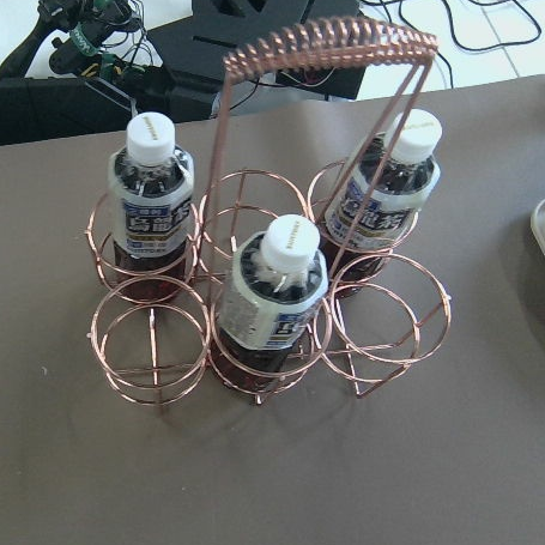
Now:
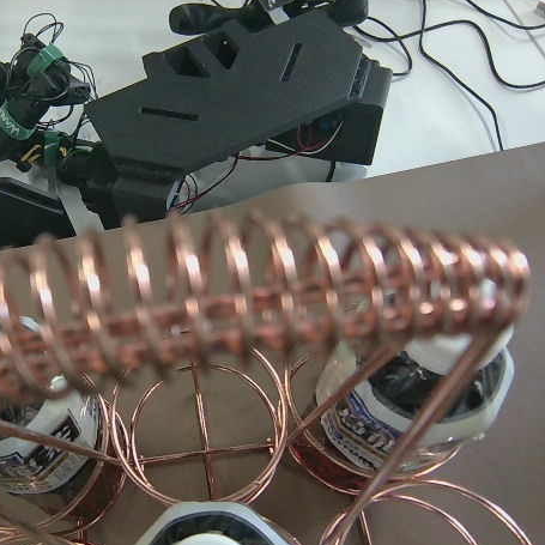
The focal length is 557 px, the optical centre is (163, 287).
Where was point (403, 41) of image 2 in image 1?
[386, 6]
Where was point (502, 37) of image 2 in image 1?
[461, 9]
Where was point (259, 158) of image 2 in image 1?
[273, 85]
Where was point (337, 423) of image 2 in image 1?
[339, 213]
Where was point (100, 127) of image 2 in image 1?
[160, 48]
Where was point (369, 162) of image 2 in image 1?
[354, 97]
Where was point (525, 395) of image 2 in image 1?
[450, 246]
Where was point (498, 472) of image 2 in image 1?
[428, 290]
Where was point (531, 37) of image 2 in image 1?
[483, 12]
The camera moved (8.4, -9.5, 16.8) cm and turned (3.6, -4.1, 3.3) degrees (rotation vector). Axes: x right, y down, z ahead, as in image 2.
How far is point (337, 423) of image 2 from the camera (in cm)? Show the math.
Match in image 1: (339, 213)
Lens distortion: small
With the camera's turn undone = (339, 213) rotated by (-3.6, 4.1, -3.3) degrees = (379, 236)
Disparity in y = 236 − 423 = -187 px
Pixels from centre = 236 − 287 = -51 px
Depth = (focal length × move down − pixels from centre × move ahead) / disparity = (557 × (-9.5) − (-51) × 16.8) / (-187) = (-5291.5 − (-856.8)) / (-187) = -4434.7 / (-187) = 23.7 cm
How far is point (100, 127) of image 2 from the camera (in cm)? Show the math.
Match in image 1: (160, 48)
Lens distortion: small
With the camera's turn undone = (160, 48) rotated by (-3.6, 4.1, -3.3) degrees = (187, 88)
Disparity in x = 187 − 100 = 87 px
Pixels from centre = 187 − 163 = 24 px
Depth = (focal length × move right − pixels from centre × move ahead) / disparity = (557 × 8.4 − 24 × 16.8) / 87 = (4678.8 − 403.2) / 87 = 4275.6 / 87 = 49.1 cm
